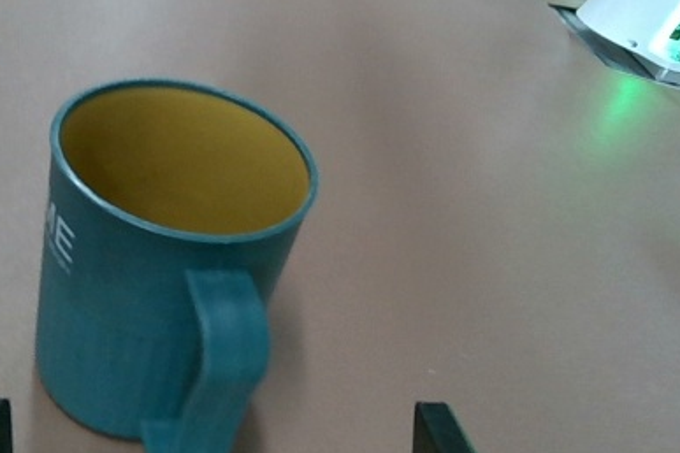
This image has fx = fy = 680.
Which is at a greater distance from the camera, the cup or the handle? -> the cup
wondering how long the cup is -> around 11.8 cm
